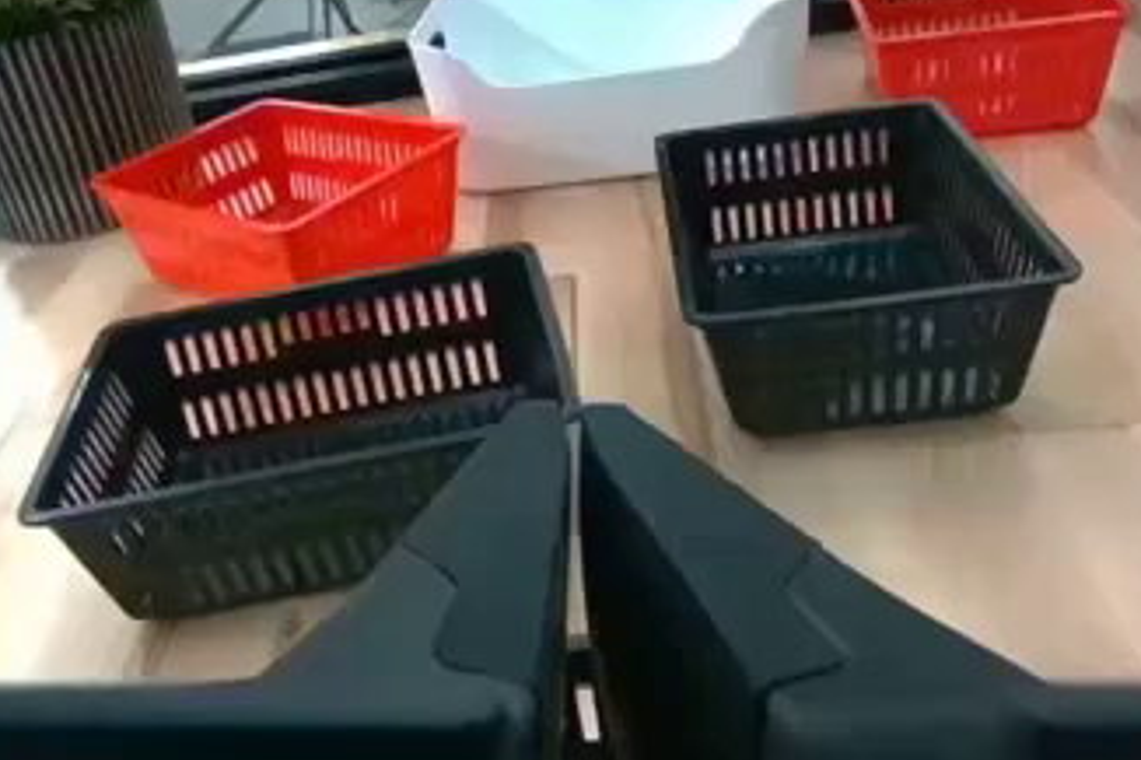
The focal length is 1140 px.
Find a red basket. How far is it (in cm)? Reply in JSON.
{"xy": [260, 187], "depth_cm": 63.9}
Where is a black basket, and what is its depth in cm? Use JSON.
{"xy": [904, 323], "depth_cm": 35.6}
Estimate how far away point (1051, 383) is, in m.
0.383
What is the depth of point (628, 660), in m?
0.083
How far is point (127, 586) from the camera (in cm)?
34.4
